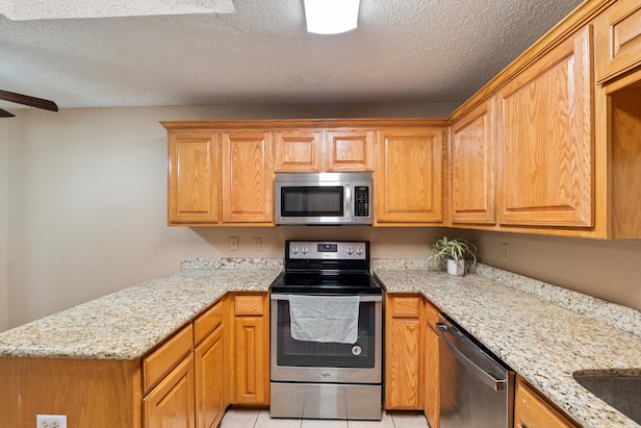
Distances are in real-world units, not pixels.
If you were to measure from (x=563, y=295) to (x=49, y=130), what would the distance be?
4.05m

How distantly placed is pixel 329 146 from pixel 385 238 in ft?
3.12

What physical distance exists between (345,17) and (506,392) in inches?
65.3

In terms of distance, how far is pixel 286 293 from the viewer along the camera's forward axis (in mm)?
1912

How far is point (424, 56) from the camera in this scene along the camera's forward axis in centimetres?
176

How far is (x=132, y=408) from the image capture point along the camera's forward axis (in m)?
1.02

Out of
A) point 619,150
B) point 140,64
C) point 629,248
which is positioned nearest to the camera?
point 619,150

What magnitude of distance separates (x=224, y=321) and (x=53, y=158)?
2296mm

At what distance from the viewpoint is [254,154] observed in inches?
87.5

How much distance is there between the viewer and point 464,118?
1.90 meters

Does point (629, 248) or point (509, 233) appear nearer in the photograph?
point (629, 248)

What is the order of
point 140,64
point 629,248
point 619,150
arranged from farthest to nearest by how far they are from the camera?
point 140,64, point 629,248, point 619,150

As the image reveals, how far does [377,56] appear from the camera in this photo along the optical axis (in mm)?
1758

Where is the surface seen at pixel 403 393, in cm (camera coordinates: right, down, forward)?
(55, 119, 189)

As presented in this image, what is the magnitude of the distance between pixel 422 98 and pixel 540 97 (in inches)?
51.0

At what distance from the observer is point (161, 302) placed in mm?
1530

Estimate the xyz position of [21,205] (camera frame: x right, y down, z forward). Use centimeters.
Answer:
(-272, -8, 262)

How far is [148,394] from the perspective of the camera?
1092mm

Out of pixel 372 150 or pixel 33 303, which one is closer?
pixel 372 150

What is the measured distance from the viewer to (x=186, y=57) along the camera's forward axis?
1787 mm

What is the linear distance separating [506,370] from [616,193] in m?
0.70

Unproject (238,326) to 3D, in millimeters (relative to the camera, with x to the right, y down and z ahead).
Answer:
(-558, 768, 1958)

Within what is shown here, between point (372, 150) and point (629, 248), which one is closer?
point (629, 248)
